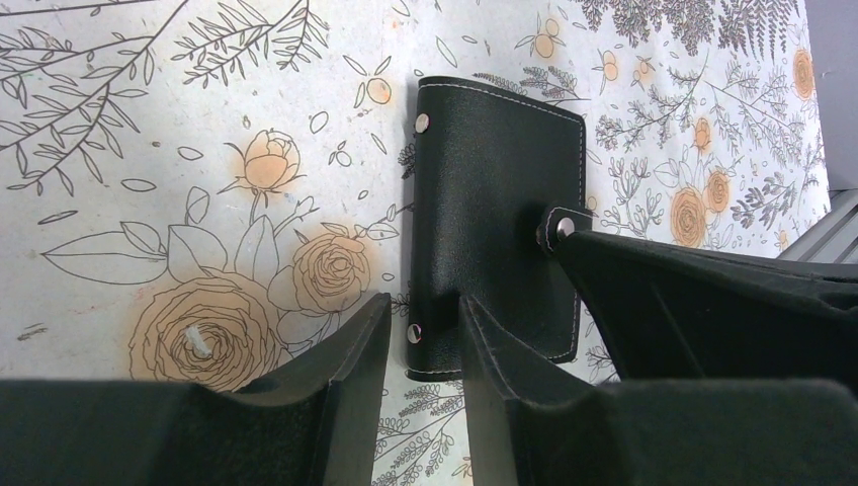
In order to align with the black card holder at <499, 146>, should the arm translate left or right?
Confirmed: right.
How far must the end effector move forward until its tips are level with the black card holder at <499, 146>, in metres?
Still 0.050 m.
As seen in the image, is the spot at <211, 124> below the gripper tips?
No.
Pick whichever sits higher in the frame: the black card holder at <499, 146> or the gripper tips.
The black card holder at <499, 146> is higher in the frame.
